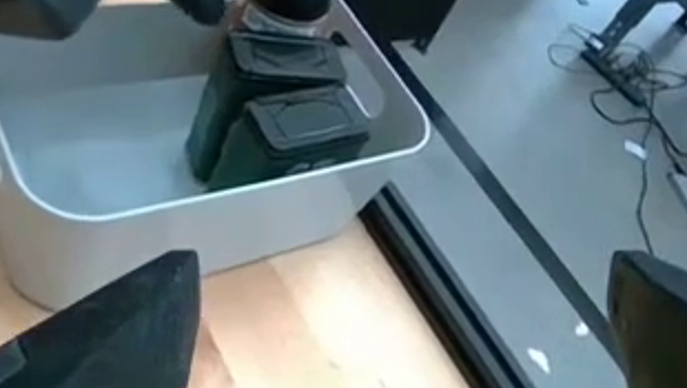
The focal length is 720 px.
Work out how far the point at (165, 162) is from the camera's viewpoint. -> 37.4 cm.
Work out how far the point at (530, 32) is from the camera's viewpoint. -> 243.8 cm.
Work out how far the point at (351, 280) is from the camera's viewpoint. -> 37.8 cm.
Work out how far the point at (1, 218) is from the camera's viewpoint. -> 28.4 cm.
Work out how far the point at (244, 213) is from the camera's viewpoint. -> 30.3 cm.
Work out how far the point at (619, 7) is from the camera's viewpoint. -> 285.7 cm.
